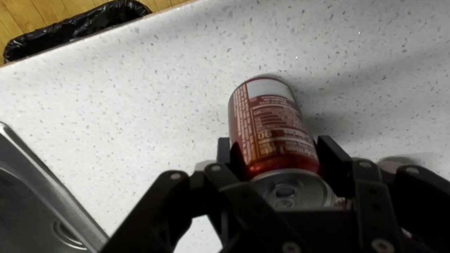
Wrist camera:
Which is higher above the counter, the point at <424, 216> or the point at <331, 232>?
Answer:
the point at <331, 232>
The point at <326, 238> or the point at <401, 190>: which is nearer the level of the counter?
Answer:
the point at <401, 190>
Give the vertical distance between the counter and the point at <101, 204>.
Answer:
~0.0cm
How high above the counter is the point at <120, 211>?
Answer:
~0.0cm
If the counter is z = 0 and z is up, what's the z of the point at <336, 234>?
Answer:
~14.9cm
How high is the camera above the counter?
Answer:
~20.2cm
